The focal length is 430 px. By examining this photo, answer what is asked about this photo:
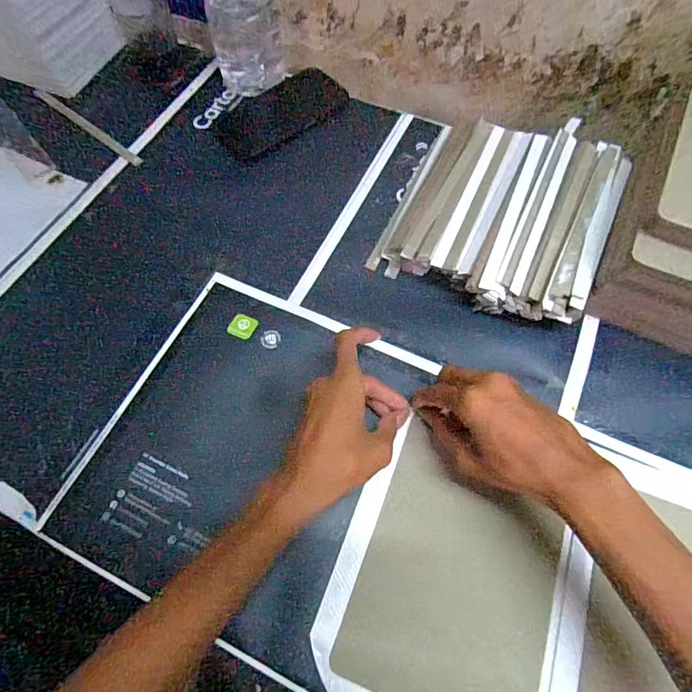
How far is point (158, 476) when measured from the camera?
0.37 metres

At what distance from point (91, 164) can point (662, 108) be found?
0.69 m

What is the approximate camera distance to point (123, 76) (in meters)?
0.55

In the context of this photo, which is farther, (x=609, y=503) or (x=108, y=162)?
(x=108, y=162)

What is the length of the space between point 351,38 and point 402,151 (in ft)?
0.63

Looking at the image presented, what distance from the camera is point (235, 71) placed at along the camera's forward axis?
560 millimetres

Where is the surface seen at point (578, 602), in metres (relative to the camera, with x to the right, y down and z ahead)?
(0.179, 0.197, 0.331)

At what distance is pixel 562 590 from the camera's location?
13.16 inches

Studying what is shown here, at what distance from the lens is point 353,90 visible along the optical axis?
0.65 metres

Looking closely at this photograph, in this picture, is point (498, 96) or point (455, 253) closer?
point (455, 253)

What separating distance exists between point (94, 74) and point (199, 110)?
142 millimetres

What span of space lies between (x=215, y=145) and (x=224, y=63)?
0.345ft

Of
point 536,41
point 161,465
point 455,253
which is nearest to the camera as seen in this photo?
point 161,465

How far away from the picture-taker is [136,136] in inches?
21.25

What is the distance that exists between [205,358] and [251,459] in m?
0.11

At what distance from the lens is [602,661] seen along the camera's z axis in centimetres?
31.7

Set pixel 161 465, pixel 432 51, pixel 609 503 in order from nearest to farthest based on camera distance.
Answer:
1. pixel 609 503
2. pixel 161 465
3. pixel 432 51

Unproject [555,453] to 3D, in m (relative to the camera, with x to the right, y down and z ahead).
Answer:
(0.142, 0.073, 0.293)

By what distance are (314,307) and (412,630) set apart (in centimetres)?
29.6

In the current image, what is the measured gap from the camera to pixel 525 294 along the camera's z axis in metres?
0.41

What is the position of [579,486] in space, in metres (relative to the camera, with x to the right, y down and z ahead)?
(0.152, 0.092, 0.281)

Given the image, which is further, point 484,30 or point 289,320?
point 484,30

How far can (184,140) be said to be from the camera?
547mm
